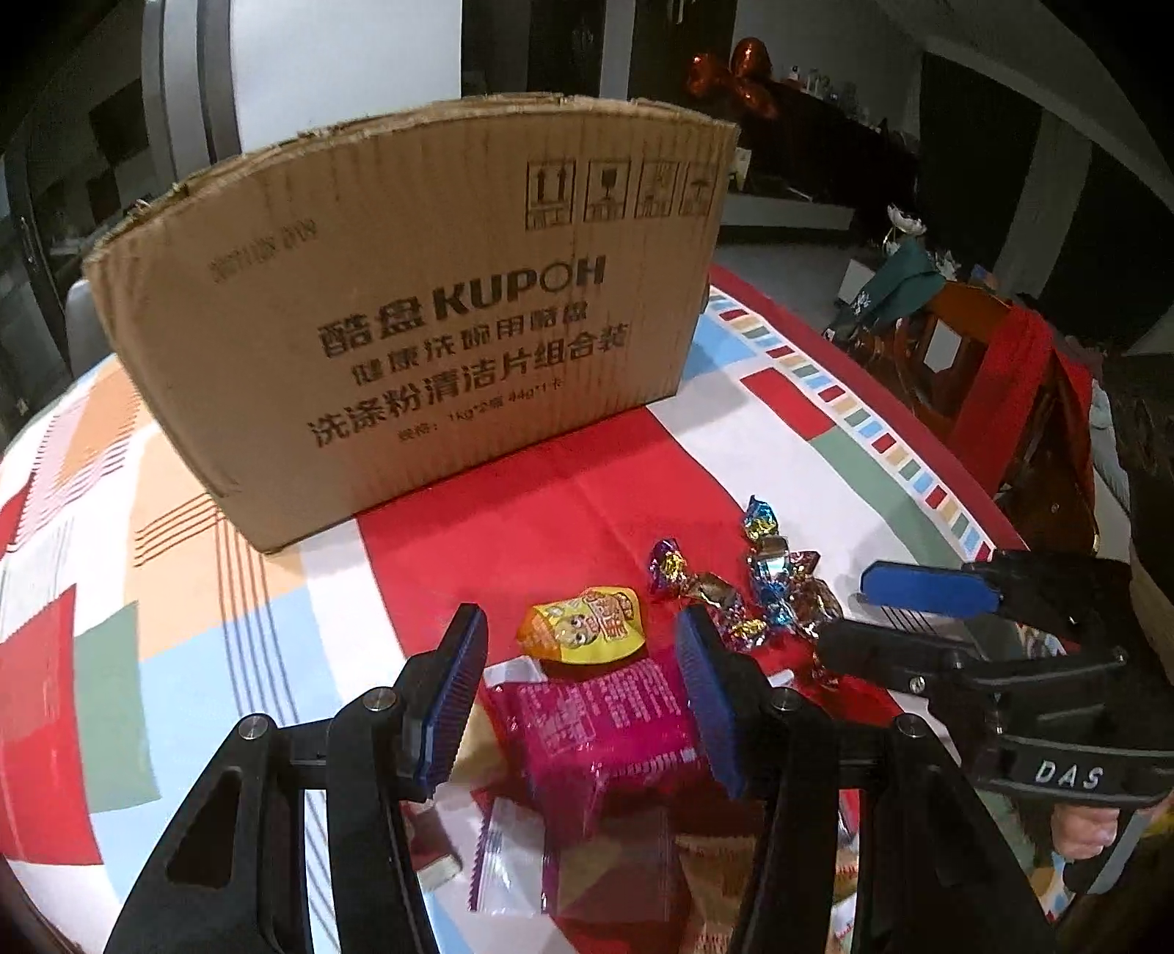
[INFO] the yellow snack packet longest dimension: 43 millimetres
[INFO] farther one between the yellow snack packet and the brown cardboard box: the yellow snack packet
